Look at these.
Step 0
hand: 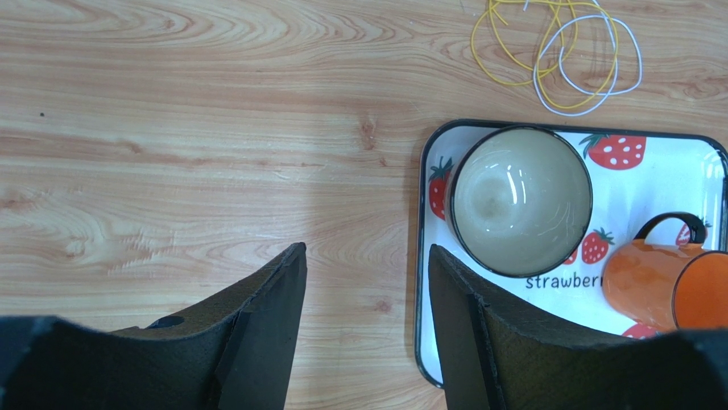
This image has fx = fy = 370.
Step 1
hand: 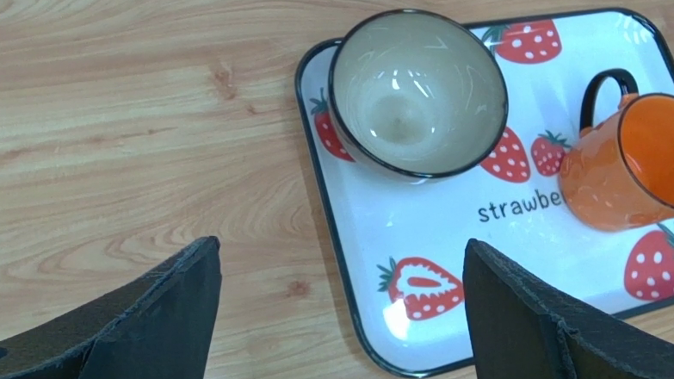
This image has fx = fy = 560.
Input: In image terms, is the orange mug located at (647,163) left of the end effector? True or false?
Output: false
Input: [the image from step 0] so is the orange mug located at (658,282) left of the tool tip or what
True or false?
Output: false
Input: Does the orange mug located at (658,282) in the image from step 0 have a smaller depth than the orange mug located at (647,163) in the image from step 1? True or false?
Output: true
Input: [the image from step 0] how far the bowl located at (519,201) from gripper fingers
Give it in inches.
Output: roughly 10.4 inches
